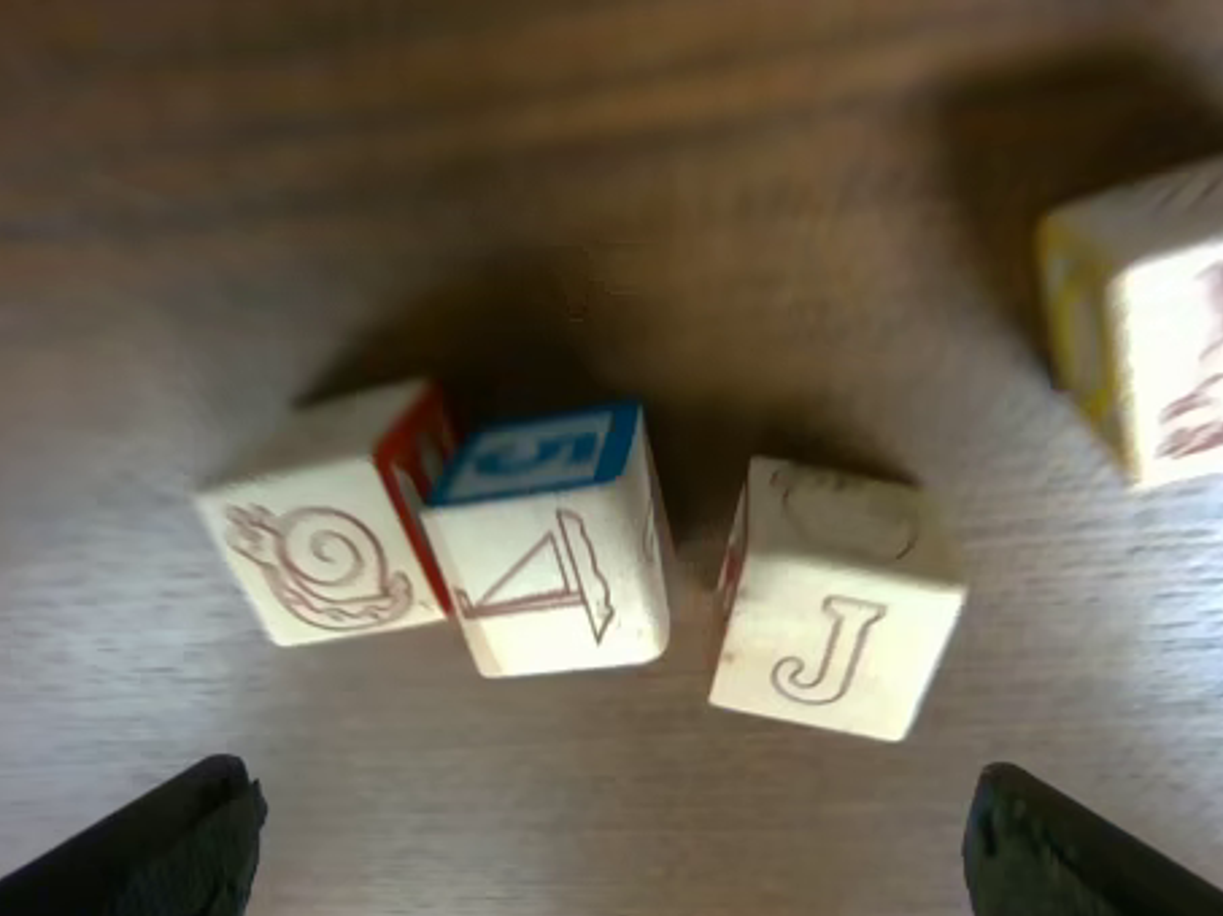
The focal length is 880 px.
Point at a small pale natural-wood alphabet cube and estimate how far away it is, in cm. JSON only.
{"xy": [840, 590], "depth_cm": 11.9}
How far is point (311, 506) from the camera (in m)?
0.12
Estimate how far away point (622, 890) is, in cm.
20.1
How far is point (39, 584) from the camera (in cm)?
18.2
